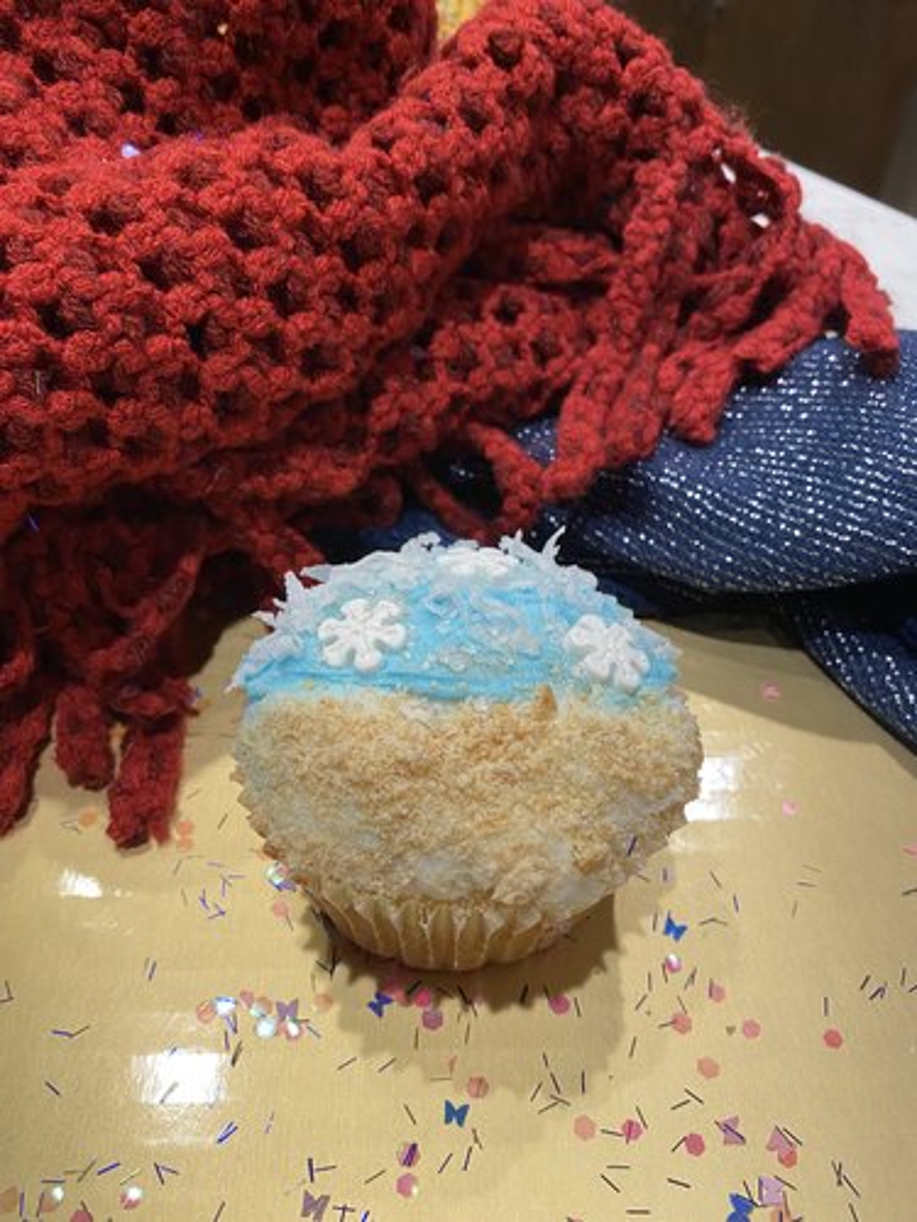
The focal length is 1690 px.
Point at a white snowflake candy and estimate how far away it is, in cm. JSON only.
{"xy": [363, 634], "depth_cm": 26.8}
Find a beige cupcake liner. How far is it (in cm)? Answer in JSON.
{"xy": [434, 929], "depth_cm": 27.4}
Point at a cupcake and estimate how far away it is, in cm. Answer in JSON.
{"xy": [463, 746], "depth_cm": 26.0}
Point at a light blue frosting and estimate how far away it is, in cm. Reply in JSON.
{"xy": [453, 629], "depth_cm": 26.7}
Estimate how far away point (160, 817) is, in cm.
31.1
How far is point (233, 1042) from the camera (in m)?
0.286
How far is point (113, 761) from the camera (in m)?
0.322
